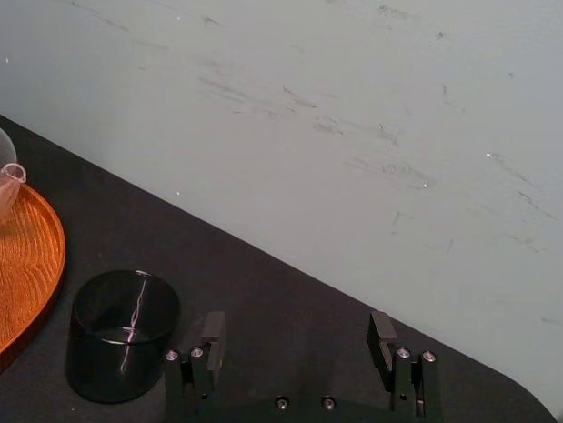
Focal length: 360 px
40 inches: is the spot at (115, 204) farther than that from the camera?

no

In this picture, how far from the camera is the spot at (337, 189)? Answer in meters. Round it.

0.41 meters, roughly.

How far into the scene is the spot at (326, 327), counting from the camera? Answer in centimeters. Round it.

37 centimeters, roughly.

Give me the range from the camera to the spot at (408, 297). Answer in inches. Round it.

About 17 inches.

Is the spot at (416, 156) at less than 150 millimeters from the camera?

no

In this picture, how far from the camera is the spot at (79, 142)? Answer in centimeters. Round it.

49 centimeters.

